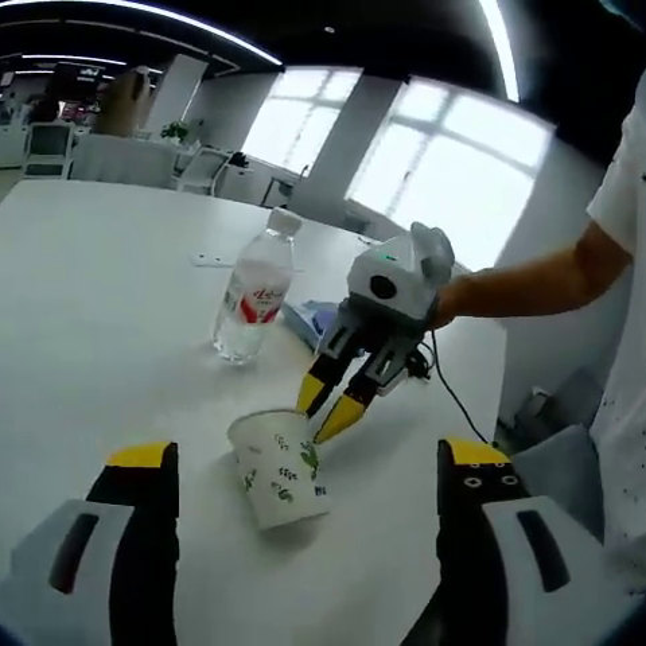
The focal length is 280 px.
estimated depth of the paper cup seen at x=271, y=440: 17.8 centimeters
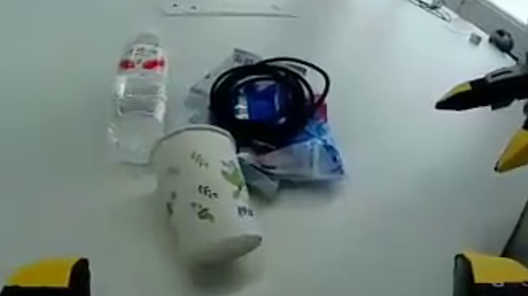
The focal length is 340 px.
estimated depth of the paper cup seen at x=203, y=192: 20.3 centimeters
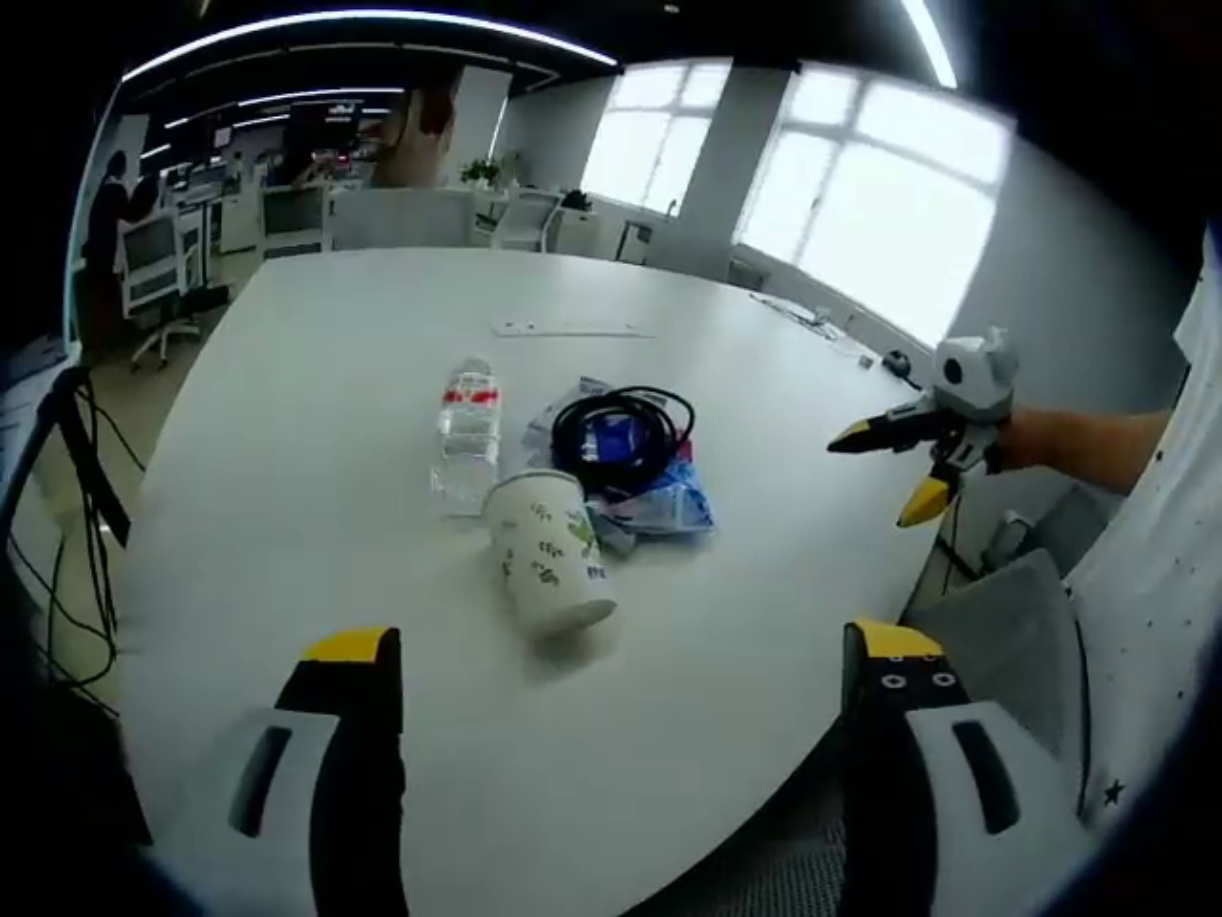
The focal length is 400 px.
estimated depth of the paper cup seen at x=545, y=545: 20.4 centimeters
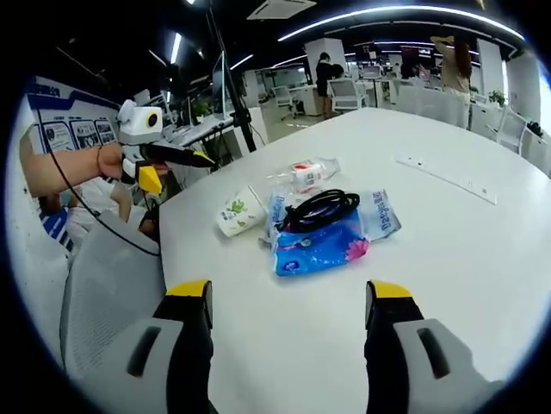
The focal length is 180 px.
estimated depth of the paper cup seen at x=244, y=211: 29.0 centimeters
